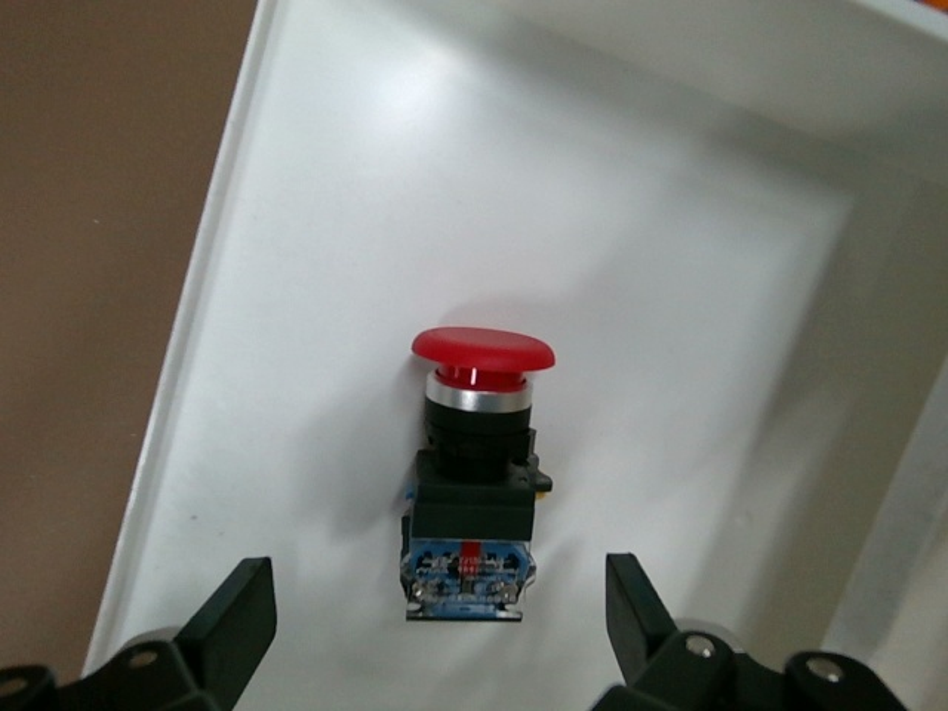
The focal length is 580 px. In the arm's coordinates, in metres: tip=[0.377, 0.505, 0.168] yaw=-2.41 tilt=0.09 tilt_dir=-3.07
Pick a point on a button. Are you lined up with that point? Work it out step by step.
Button: pixel (470, 470)
Spot straight below the gripper: (439, 566)
Gap right in the picture ≈ 0.009 m
Gap up in the picture ≈ 0.032 m
Picture right, in the arm's axes = (cos(yaw), sin(yaw)) = (cos(-2.41), sin(-2.41)) = (-0.744, -0.668)
Picture up, in the arm's axes = (-sin(yaw), cos(yaw)) = (0.668, -0.744)
Move = gap right * picture right + gap up * picture up = 0.009 * (-0.744, -0.668) + 0.032 * (0.668, -0.744) = (0.015, -0.030) m
Goal = tip + move = (0.377, 0.505) + (0.015, -0.030) = (0.392, 0.475) m
Length of the move = sqrt(0.015^2 + (-0.030)^2) = 0.034 m
Lined up (within 0.02 m)? 0.034 >= 0.02, so no
